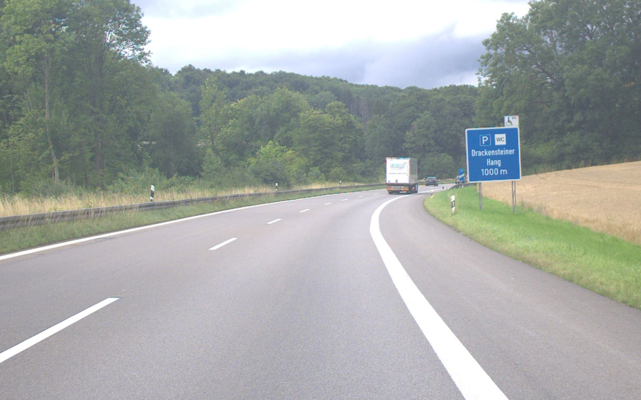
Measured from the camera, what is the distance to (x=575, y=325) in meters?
13.9

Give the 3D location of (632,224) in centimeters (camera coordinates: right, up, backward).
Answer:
(1107, -88, -4506)

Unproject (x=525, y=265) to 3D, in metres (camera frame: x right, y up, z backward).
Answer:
(3.81, -1.21, -23.60)

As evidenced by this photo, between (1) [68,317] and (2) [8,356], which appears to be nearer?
(2) [8,356]

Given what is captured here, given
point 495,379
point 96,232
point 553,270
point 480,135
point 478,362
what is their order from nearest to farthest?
1. point 495,379
2. point 478,362
3. point 553,270
4. point 96,232
5. point 480,135

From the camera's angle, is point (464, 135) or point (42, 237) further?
point (464, 135)

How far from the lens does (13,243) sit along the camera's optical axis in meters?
27.3

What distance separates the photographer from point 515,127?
7129 cm

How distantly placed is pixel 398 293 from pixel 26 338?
6.63m

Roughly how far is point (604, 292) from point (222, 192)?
54.3m

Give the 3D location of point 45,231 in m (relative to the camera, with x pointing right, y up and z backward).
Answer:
(-6.59, -0.75, -30.40)

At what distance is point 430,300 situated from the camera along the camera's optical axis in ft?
55.1

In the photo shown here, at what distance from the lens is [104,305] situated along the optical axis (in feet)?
50.7

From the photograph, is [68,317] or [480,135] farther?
[480,135]

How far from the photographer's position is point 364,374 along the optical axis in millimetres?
10276

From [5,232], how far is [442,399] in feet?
67.4

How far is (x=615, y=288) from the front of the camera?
708 inches

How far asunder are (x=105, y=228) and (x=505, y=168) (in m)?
38.5

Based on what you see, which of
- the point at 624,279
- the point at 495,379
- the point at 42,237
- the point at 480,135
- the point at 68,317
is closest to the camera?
the point at 495,379

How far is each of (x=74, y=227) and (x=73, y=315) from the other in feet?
63.2

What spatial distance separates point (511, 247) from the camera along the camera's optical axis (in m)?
29.2

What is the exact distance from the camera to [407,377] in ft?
33.2

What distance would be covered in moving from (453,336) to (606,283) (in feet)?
22.1
